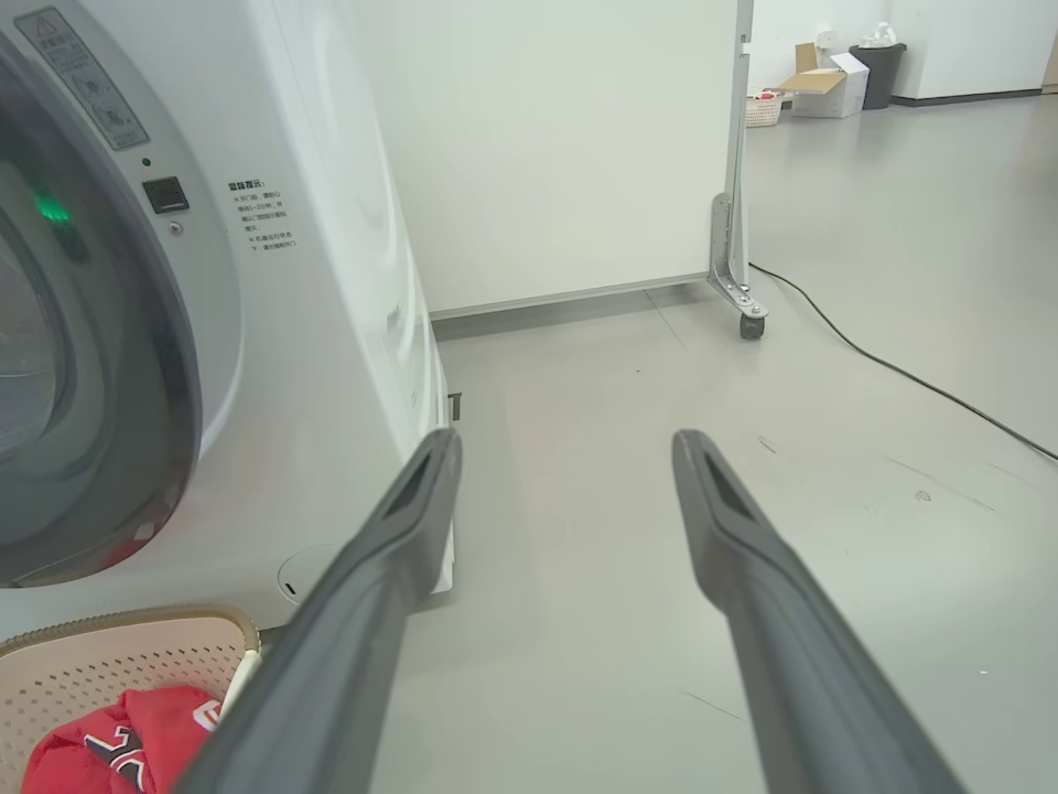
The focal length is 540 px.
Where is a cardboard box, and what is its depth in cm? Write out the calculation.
Position in the image: (827, 89)
Edge pixels: (793, 77), (865, 95)
Apparent size = √((865 − 793)² + (95 − 77)²) = 74 px
Physical size ≈ 35.1 cm
Distance from the camera = focal length × physical size ÷ apparent size = 540 × 35.1 ÷ 74 = 256.1 cm
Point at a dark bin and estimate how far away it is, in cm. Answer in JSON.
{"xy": [881, 58], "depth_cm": 258.0}
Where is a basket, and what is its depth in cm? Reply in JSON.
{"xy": [57, 674], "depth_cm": 45.6}
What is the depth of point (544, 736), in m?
0.474
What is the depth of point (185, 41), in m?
0.279
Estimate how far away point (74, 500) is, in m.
0.356
